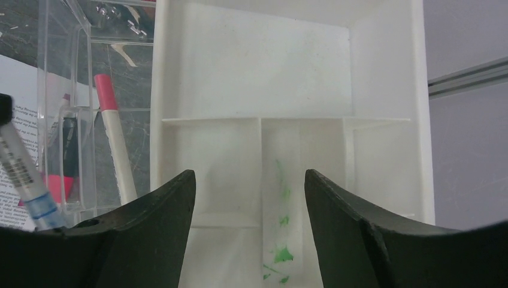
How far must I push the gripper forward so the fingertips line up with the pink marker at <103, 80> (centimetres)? Along the gripper's pointing direction, the pink marker at <103, 80> lies ahead of the fingertips by 9.7 cm.
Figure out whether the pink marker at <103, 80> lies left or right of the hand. For alignment with the pink marker at <103, 80>, the direction of travel is left.
